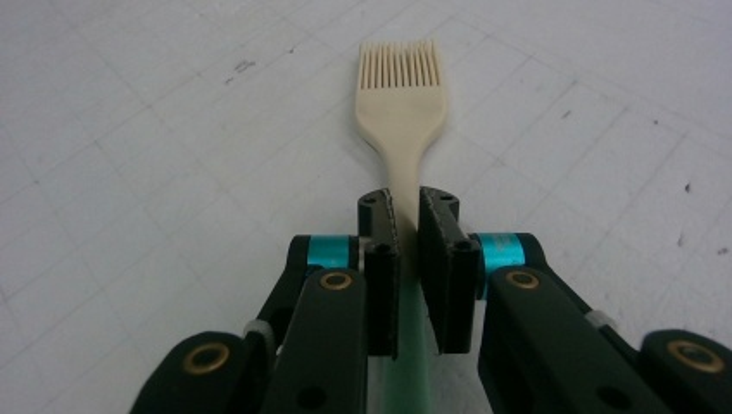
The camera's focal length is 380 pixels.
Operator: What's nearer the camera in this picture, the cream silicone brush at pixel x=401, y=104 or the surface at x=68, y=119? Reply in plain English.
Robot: The cream silicone brush at pixel x=401, y=104 is closer.
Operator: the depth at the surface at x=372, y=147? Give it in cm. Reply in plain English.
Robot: Roughly 12.0 cm.
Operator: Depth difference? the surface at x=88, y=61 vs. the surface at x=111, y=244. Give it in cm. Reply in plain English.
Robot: 4.6 cm farther.
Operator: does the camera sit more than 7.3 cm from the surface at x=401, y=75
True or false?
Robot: True
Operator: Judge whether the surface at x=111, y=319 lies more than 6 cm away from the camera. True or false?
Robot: True
